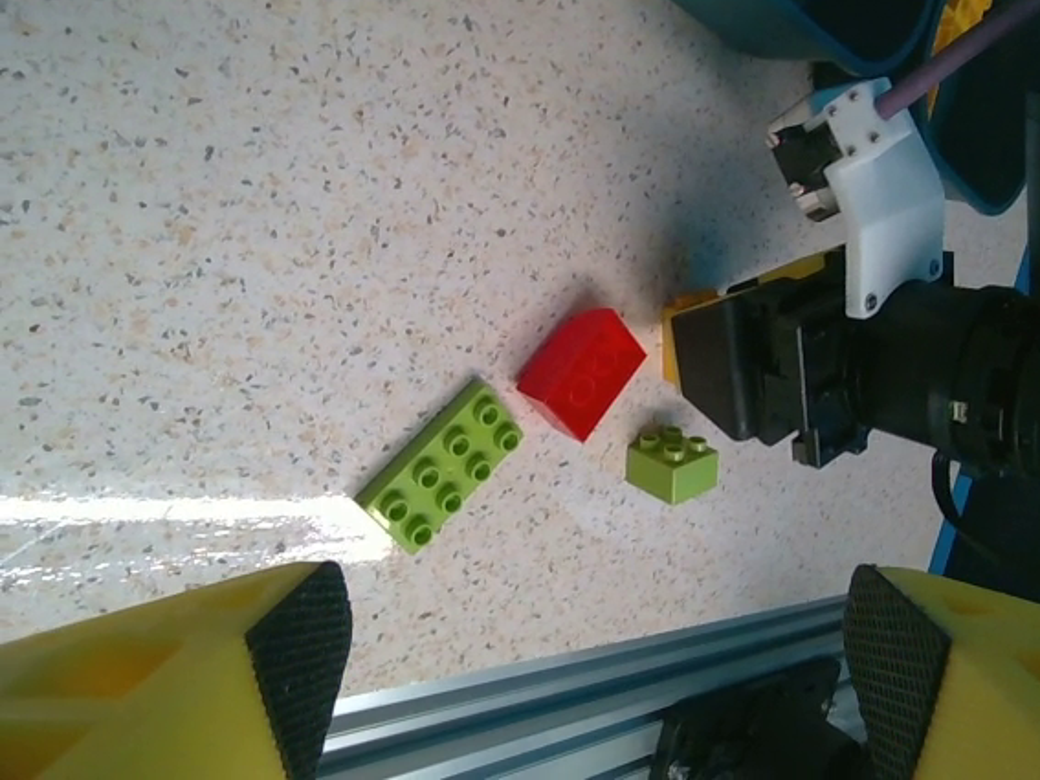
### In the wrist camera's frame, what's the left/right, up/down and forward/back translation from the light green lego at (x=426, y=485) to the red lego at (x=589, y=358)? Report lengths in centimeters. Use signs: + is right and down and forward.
[+6.0, -4.6, +2.5]

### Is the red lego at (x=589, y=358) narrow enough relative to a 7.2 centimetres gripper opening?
yes

